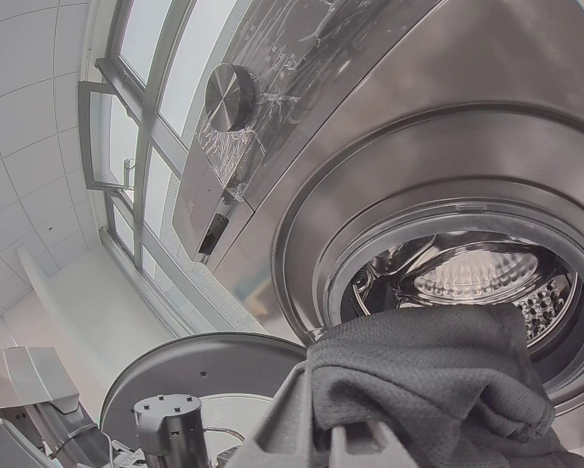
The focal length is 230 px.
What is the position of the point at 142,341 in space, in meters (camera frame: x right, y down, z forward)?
(-2.302, 1.598, 3.020)

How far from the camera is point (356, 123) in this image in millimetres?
147

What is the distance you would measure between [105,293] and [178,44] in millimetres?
3576

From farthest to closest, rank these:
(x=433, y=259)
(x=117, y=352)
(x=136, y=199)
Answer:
1. (x=117, y=352)
2. (x=136, y=199)
3. (x=433, y=259)

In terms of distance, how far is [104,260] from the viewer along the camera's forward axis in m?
3.233

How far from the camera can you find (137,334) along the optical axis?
9.928 feet

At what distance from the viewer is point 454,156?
0.128m

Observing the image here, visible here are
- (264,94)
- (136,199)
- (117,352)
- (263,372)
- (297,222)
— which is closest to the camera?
(264,94)

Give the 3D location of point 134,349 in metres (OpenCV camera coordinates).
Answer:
(-2.397, 1.689, 2.897)

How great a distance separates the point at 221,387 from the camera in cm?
27.3

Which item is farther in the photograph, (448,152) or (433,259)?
(433,259)

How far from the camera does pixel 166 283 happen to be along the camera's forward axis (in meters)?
3.178

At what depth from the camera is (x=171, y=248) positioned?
241.4 centimetres

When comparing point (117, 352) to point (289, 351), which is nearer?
point (289, 351)

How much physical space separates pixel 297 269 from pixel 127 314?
13.057 ft

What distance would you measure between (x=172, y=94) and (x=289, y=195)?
1630 millimetres

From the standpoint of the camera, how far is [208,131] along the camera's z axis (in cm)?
22.9

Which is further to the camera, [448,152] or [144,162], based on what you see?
[144,162]

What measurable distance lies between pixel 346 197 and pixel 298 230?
6.6 cm

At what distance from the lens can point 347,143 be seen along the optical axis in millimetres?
159

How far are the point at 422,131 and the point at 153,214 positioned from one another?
8.665ft

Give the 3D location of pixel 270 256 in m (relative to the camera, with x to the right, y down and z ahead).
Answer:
(-0.026, 0.026, 0.277)

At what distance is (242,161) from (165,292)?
3.902 m
